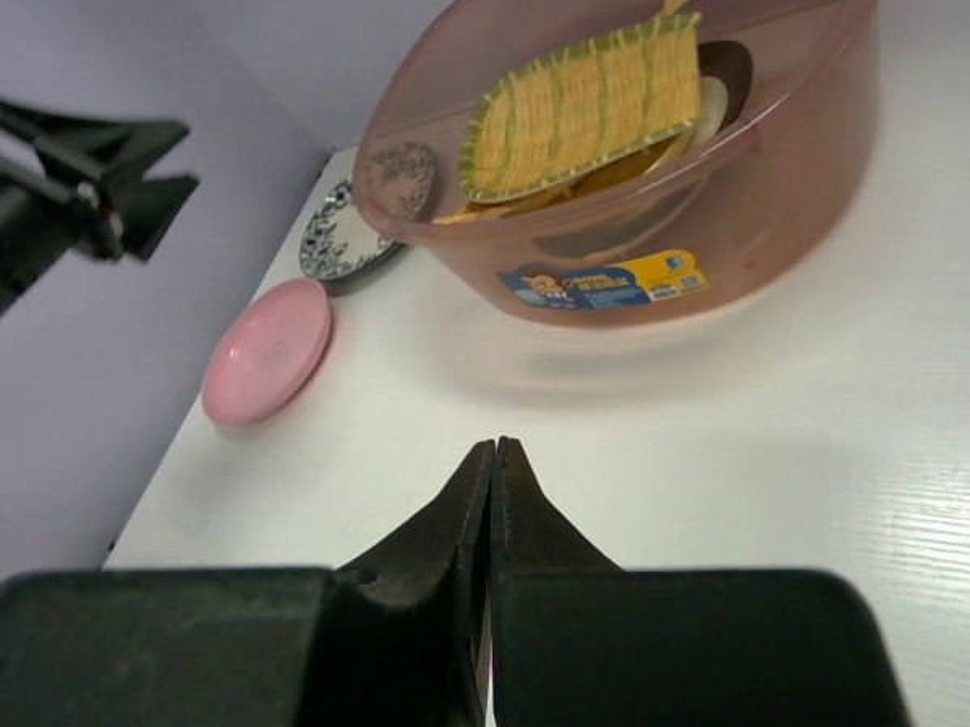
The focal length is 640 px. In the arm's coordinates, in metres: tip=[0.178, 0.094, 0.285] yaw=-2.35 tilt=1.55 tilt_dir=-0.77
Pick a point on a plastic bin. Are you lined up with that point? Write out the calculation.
Plastic bin: at (794, 170)
Going straight down, the gripper lands at: (776, 681)
Error right in the picture ≈ 0.096 m
Error up in the picture ≈ 0.242 m
Picture right, in the arm's axes = (cos(yaw), sin(yaw)) = (cos(-2.35), sin(-2.35)) = (-0.703, -0.711)
Picture up, in the arm's axes = (-sin(yaw), cos(yaw)) = (0.711, -0.703)
Move = error right · picture right + error up · picture up = 0.096 · (-0.703, -0.711) + 0.242 · (0.711, -0.703) = (0.105, -0.238) m
Target = tip + move = (0.178, 0.094) + (0.105, -0.238) = (0.283, -0.144) m
Distance to move = √(0.105² + (-0.238)²) = 0.260 m
Lined up (within 0.02 m)? 0.260 ≥ 0.02, so no
